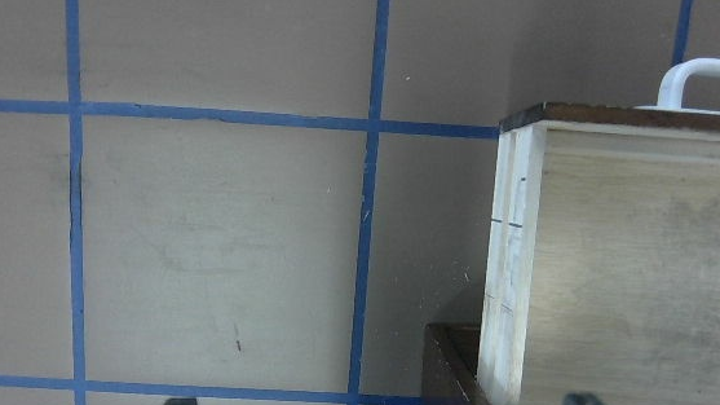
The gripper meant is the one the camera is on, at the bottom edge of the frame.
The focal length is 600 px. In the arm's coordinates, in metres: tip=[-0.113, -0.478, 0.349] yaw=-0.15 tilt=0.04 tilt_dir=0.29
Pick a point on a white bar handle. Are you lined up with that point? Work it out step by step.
White bar handle: pixel (710, 67)
Where the gripper would land: (344, 222)
Gap right in the image ≈ 0.204 m
Gap up in the image ≈ 0.104 m
Image right, in the arm's axes = (cos(yaw), sin(yaw)) = (cos(-0.15), sin(-0.15)) = (0.989, -0.149)
Image up, in the arm's axes = (-sin(yaw), cos(yaw)) = (0.149, 0.989)
Move = gap right · image right + gap up · image up = 0.204 · (0.989, -0.149) + 0.104 · (0.149, 0.989) = (0.217, 0.072) m
Target = tip + move = (-0.113, -0.478) + (0.217, 0.072) = (0.104, -0.406) m
Distance to move = √(0.217² + 0.072²) = 0.229 m
Lined up (within 0.02 m)? 0.229 ≥ 0.02, so no
